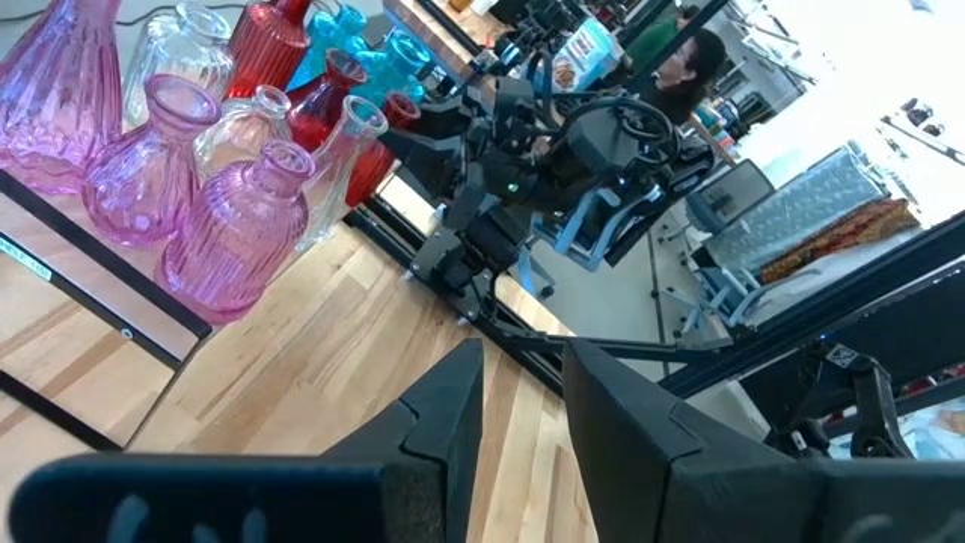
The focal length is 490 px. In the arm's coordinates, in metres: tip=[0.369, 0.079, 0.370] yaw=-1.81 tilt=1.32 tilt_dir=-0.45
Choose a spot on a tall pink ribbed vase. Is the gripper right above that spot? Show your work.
Tall pink ribbed vase: at (58, 67)
Where the gripper would land: below the image
Gap right in the image ≈ -0.191 m
Gap up in the image ≈ 0.198 m
Image right, in the arm's axes = (cos(yaw), sin(yaw)) = (cos(-1.81), sin(-1.81)) = (-0.237, -0.972)
Image up, in the arm's axes = (-sin(yaw), cos(yaw)) = (0.972, -0.237)
Move = gap right · image right + gap up · image up = -0.191 · (-0.237, -0.972) + 0.198 · (0.972, -0.237) = (0.238, 0.139) m
Goal = tip + move = (0.369, 0.079) + (0.238, 0.139) = (0.607, 0.218) m
Distance to move = √(0.238² + 0.139²) = 0.276 m
Lined up (within 0.02 m)? 0.276 ≥ 0.02, so no
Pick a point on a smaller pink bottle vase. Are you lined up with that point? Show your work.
Smaller pink bottle vase: at (139, 187)
Where the gripper would land: below the image
Gap right in the image ≈ -0.132 m
Gap up in the image ≈ 0.178 m
Image right, in the arm's axes = (cos(yaw), sin(yaw)) = (cos(-1.81), sin(-1.81)) = (-0.237, -0.972)
Image up, in the arm's axes = (-sin(yaw), cos(yaw)) = (0.972, -0.237)
Move = gap right · image right + gap up · image up = -0.132 · (-0.237, -0.972) + 0.178 · (0.972, -0.237) = (0.204, 0.086) m
Goal = tip + move = (0.369, 0.079) + (0.204, 0.086) = (0.573, 0.165) m
Distance to move = √(0.204² + 0.086²) = 0.221 m
Lined up (within 0.02 m)? 0.221 ≥ 0.02, so no
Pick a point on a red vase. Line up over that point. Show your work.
Red vase: at (370, 171)
Where the gripper would land: below the image
Gap right in the image ≈ -0.016 m
Gap up in the image ≈ 0.327 m
Image right, in the arm's axes = (cos(yaw), sin(yaw)) = (cos(-1.81), sin(-1.81)) = (-0.237, -0.972)
Image up, in the arm's axes = (-sin(yaw), cos(yaw)) = (0.972, -0.237)
Move = gap right · image right + gap up · image up = -0.016 · (-0.237, -0.972) + 0.327 · (0.972, -0.237) = (0.322, -0.062) m
Goal = tip + move = (0.369, 0.079) + (0.322, -0.062) = (0.691, 0.017) m
Distance to move = √(0.322² + (-0.062)²) = 0.328 m
Lined up before moving (within 0.02 m)? 0.328 ≥ 0.02, so no
